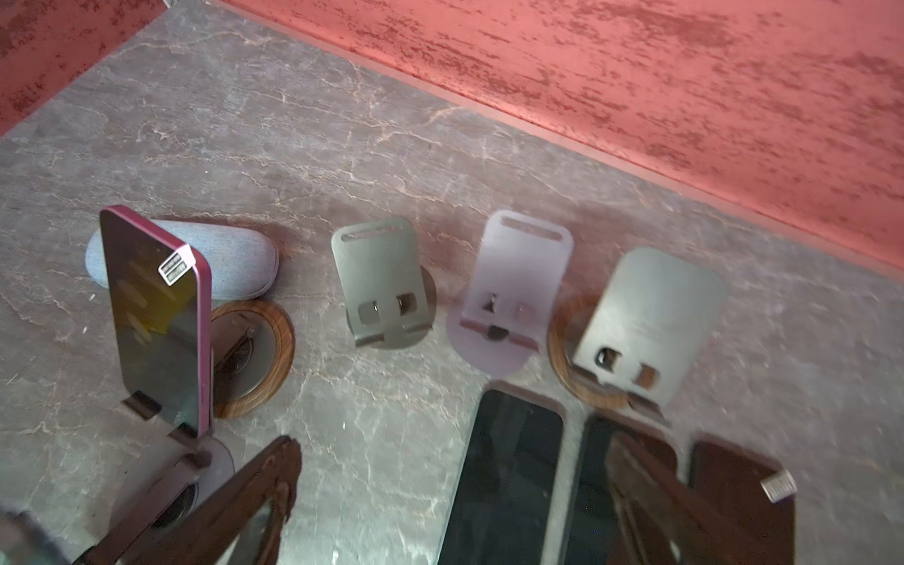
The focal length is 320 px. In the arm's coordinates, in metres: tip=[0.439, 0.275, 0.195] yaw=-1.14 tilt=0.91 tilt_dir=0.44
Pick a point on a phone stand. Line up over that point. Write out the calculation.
Phone stand: pixel (497, 324)
Spot straight below the gripper: (445, 442)
Offset right in the picture: about 0.039 m
Offset up in the picture: about 0.072 m
Picture right, in the arm's axes = (cos(yaw), sin(yaw)) = (cos(-1.14), sin(-1.14)) = (0.418, -0.909)
Picture up, in the arm's axes = (-sin(yaw), cos(yaw)) = (0.909, 0.418)
Move = offset right * picture right + offset up * picture up = 0.039 * (0.418, -0.909) + 0.072 * (0.909, 0.418) = (0.082, -0.005) m
New position = tip + move = (0.439, 0.275) + (0.082, -0.005) = (0.521, 0.270) m
Length of the move = sqrt(0.082^2 + (-0.005)^2) = 0.082 m
Lined up to begin with (within 0.02 m)? 0.082 >= 0.02, so no
